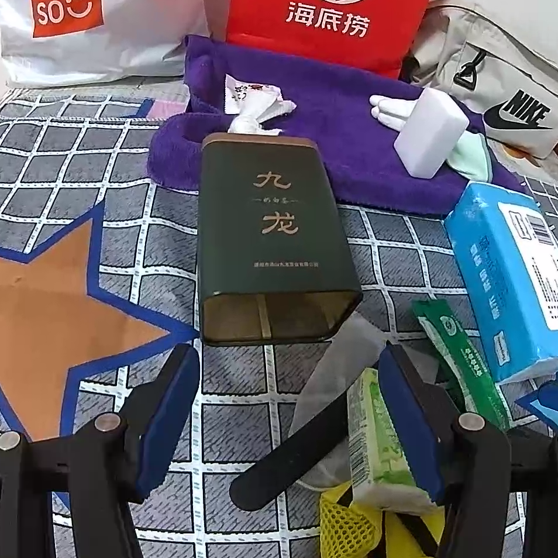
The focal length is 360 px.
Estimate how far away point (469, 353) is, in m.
0.227
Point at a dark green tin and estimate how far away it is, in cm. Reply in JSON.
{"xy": [275, 234], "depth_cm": 17.8}
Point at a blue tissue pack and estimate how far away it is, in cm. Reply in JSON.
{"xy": [512, 279], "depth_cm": 21.5}
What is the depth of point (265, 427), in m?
0.179
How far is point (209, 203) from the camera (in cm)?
18.5
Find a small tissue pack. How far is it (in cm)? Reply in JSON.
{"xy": [379, 443], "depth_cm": 14.7}
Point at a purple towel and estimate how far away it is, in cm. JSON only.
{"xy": [340, 133], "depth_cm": 34.8}
